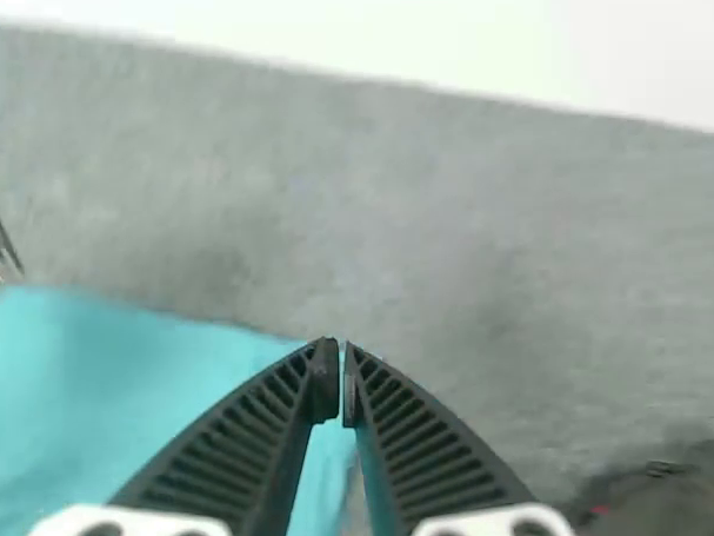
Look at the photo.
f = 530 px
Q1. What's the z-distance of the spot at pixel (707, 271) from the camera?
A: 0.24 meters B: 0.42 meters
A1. B: 0.42 meters

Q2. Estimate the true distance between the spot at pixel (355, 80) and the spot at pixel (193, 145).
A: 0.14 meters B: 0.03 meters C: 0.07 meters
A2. A: 0.14 meters

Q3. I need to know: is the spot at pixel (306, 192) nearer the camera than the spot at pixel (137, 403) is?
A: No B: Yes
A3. A: No

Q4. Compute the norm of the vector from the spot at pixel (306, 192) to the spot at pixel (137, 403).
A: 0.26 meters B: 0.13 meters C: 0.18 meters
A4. C: 0.18 meters

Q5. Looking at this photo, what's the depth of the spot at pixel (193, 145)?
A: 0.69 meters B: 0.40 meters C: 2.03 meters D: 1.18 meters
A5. B: 0.40 meters

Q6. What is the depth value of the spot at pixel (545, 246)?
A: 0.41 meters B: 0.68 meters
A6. A: 0.41 meters

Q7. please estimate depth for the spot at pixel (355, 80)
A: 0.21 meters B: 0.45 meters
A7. B: 0.45 meters

